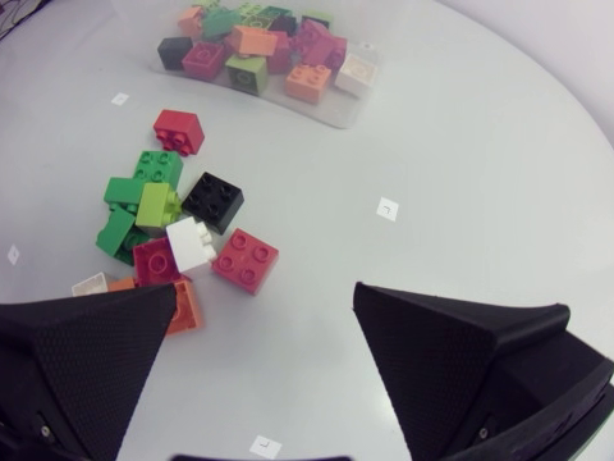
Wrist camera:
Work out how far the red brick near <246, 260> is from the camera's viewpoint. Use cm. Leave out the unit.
17.7

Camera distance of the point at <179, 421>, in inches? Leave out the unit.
6.1

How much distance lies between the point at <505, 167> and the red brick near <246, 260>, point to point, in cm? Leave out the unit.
27.1

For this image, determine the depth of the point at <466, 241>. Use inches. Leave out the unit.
8.6

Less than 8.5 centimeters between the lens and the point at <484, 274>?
no

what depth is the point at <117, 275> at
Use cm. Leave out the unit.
18.3

